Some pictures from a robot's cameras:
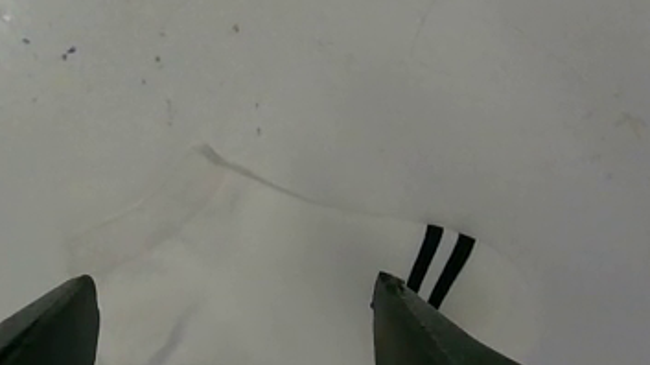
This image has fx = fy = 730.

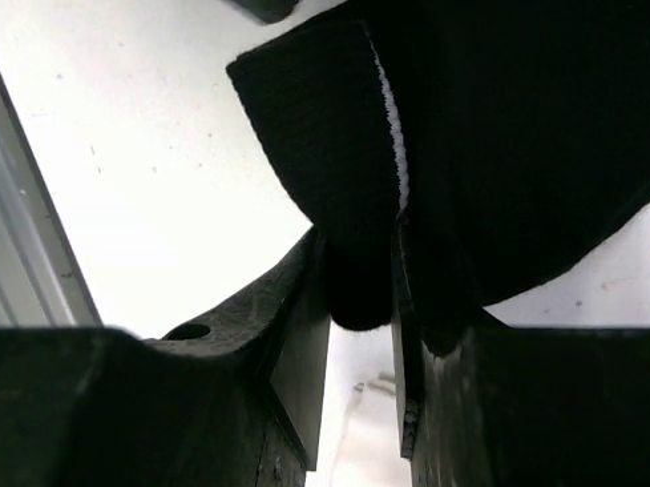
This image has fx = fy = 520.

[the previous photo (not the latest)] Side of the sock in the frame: left.
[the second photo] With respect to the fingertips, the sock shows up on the right side of the frame.
